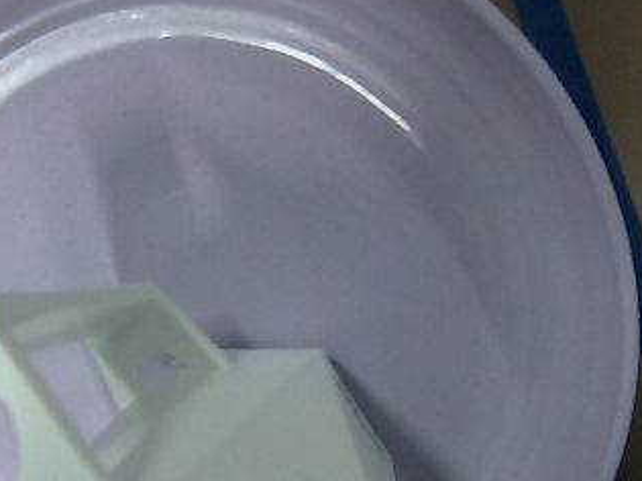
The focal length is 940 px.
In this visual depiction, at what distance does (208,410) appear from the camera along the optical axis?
18.1 centimetres

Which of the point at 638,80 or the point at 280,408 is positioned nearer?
the point at 280,408

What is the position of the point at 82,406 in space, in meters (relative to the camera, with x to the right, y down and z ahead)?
(-0.058, 0.041, 0.230)

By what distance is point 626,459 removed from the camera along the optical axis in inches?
9.08

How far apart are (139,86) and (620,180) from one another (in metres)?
0.112

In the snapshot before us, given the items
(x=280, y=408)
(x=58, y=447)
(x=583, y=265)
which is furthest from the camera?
(x=583, y=265)

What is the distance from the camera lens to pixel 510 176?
208 mm

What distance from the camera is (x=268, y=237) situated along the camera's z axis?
0.725 feet

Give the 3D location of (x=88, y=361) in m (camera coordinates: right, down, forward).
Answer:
(-0.056, 0.029, 0.228)

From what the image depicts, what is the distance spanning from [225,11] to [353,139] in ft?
0.129

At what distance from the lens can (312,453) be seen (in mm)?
175

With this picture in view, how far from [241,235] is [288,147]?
23mm

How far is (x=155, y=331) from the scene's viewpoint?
21.3 centimetres

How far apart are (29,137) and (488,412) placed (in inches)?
4.93

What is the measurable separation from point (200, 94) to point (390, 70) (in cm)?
4.3

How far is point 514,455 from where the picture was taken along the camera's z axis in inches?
8.82

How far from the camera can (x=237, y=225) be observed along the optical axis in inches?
8.70

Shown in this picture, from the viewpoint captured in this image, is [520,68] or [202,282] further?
[202,282]

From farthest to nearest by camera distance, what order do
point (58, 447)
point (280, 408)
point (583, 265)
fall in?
point (583, 265) → point (280, 408) → point (58, 447)

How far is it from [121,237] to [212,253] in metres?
0.022

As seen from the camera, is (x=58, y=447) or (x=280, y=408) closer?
(x=58, y=447)

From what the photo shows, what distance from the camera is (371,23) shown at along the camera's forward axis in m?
0.204

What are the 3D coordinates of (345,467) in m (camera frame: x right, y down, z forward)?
(0.005, 0.043, 0.176)
